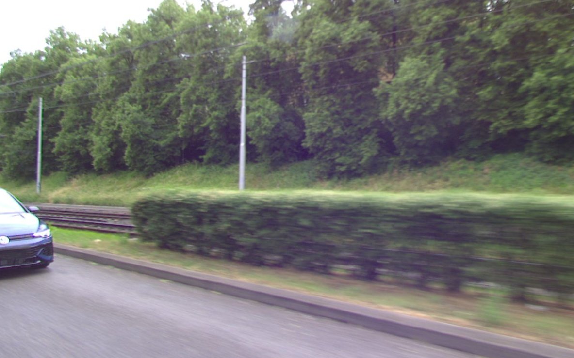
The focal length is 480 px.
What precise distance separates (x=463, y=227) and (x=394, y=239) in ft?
3.08

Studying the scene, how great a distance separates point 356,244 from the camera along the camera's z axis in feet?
23.5

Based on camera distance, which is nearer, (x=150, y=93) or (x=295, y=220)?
(x=295, y=220)

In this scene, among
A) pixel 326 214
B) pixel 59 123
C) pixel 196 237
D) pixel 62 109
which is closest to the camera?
pixel 326 214

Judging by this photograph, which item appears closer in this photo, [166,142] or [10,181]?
[166,142]

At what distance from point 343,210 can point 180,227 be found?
443 centimetres

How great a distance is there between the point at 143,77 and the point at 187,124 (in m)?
8.29

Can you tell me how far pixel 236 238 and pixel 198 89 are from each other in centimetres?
3462

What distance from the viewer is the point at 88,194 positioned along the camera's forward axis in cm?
4519

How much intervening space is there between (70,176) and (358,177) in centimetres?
3614

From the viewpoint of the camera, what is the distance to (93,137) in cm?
4779

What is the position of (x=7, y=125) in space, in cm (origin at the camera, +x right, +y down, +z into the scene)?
(-3521, -661, 6362)

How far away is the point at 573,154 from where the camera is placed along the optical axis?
24.1 metres

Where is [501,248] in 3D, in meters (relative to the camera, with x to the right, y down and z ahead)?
(2.49, 0.79, 5.46)

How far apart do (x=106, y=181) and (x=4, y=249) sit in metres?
40.9

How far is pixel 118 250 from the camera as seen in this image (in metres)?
9.77

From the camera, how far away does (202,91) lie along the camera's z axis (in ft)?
136

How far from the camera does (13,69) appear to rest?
206 feet

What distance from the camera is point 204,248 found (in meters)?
9.56

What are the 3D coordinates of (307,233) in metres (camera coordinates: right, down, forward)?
(0.33, 0.83, 7.51)

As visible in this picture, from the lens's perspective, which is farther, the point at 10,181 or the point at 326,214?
the point at 10,181

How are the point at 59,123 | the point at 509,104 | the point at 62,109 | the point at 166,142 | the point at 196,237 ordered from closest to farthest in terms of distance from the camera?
the point at 196,237 → the point at 509,104 → the point at 166,142 → the point at 62,109 → the point at 59,123

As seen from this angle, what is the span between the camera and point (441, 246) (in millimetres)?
6311
